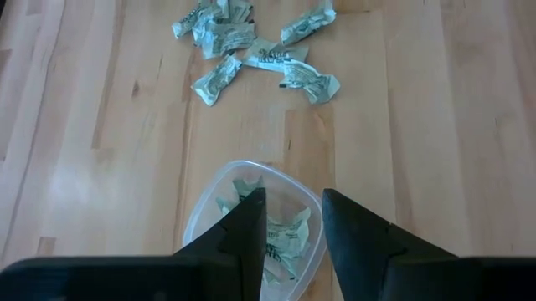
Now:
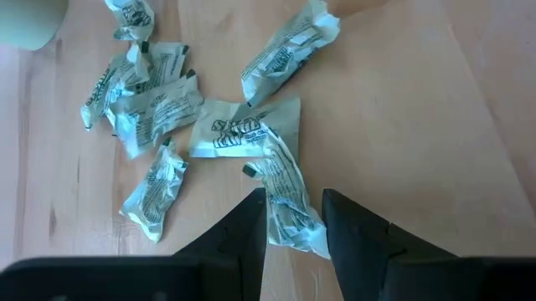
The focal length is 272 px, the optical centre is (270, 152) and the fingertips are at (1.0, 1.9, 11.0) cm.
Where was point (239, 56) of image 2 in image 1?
[282, 18]
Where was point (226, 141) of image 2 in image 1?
[265, 59]
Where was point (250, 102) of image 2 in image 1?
[284, 41]
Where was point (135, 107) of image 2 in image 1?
[216, 30]
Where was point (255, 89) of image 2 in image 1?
[287, 36]
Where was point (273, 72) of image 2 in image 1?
[299, 31]
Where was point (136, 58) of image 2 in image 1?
[225, 3]
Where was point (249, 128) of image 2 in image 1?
[279, 55]
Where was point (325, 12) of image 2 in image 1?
[331, 8]
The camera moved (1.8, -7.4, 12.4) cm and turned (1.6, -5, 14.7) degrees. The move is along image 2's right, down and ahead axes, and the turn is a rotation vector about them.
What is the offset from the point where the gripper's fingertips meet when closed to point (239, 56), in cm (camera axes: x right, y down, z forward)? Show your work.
Match in image 1: (282, 18)
Lens distortion: small
Without the rotation = (282, 18) rotated by (-1.6, 5, -14.7) degrees = (272, 25)
Shift in x = 272 − 239 = 33 px
Pixels from centre = 272 − 270 = 2 px
Depth = (focal length × move right − pixels from centre × move ahead) ÷ shift = (272 × 1.8 − 2 × 12.4) ÷ 33 = (489.6 − 24.8) ÷ 33 = 464.8 ÷ 33 = 14.1 cm
Right of the camera = (x − centre x) × depth ÷ focal length = (239 − 270) × 14.1 ÷ 272 = -1.6 cm
Down from the camera = (y − centre y) × depth ÷ focal length = (56 − 152) × 14.1 ÷ 272 = -5.0 cm
From the fingertips = (right, down, depth) − fingertips = (-1.6, -5.0, 14.1) − (1.0, 1.9, 11.0) = (-2.6, -6.9, 3.1) cm
Is that point where the fingertips would close? no
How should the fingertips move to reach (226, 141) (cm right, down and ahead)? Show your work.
Match in image 1: (265, 59)
Lens distortion: small
Without the rotation = (265, 59) rotated by (-1.6, 5, -14.7) degrees = (266, 69)
Shift in y = 69 − 141 = -72 px
Pixels from centre = 69 − 152 = -83 px
Depth = (focal length × move down − pixels from centre × move ahead) ÷ shift = (272 × (-7.4) − (-83) × 12.4) ÷ (-72) = (-2012.8 − (-1029.2)) ÷ (-72) = -983.6 ÷ (-72) = 13.7 cm
Right of the camera = (x − centre x) × depth ÷ focal length = (226 − 270) × 13.7 ÷ 272 = -2.2 cm
Down from the camera = (y − centre y) × depth ÷ focal length = (141 − 152) × 13.7 ÷ 272 = -0.6 cm
From the fingertips = (right, down, depth) − fingertips = (-2.2, -0.6, 13.7) − (1.0, 1.9, 11.0) = (-3.2, -2.5, 2.7) cm
Is that point where the fingertips would close? no
